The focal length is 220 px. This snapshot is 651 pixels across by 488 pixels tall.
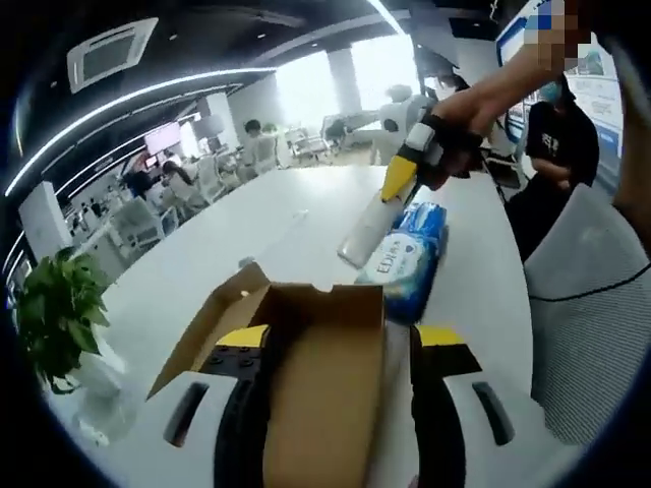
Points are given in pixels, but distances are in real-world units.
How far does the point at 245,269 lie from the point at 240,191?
81.9 cm

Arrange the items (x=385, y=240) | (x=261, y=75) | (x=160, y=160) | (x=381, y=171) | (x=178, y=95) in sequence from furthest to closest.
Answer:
(x=261, y=75)
(x=178, y=95)
(x=160, y=160)
(x=381, y=171)
(x=385, y=240)

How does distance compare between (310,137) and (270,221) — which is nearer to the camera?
(270,221)

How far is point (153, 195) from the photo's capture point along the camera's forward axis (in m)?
1.721

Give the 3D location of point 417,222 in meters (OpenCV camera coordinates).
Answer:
(0.160, -0.026, 0.395)

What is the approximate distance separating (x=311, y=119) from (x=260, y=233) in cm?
496.2

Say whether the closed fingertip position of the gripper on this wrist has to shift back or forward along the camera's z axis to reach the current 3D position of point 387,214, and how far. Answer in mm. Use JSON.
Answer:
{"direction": "forward", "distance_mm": 79}

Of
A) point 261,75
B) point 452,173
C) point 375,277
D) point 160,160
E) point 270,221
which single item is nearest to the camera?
point 452,173

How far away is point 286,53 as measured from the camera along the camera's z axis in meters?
3.827

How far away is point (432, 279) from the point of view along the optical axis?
34.5 cm

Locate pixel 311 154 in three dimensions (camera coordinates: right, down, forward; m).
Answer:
(-0.470, -1.674, 4.182)

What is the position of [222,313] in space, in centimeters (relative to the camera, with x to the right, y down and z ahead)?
(-19.9, 13.8, 32.6)

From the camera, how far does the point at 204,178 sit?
232.6 cm

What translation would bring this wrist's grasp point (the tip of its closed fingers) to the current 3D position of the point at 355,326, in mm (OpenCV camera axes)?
(32, 80, 163)

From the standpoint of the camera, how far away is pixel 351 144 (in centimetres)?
421.7

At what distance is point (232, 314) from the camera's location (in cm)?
29.4

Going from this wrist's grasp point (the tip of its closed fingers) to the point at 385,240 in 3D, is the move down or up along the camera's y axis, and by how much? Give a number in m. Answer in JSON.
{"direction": "up", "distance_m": 0.043}

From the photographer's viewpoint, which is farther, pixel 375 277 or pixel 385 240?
pixel 385 240

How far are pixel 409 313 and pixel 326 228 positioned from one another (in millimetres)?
327

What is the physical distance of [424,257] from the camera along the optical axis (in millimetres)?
313

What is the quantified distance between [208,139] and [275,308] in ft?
13.330

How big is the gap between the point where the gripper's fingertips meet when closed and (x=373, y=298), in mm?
139

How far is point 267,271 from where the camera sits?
441 millimetres

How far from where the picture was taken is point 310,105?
4.478 meters

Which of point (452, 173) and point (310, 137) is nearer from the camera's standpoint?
point (452, 173)

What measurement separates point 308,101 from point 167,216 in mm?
4182

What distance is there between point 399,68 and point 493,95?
4.892 metres
